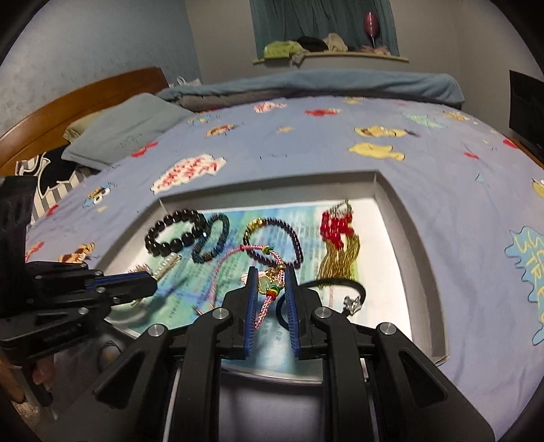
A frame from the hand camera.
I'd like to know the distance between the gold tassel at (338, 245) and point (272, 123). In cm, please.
51.0
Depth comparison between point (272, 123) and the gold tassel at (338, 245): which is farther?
point (272, 123)
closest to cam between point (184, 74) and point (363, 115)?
point (363, 115)
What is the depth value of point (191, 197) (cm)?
26.3
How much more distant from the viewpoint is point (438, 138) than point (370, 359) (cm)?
27.1
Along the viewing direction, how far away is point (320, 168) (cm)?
29.4
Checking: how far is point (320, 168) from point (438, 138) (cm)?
33.3
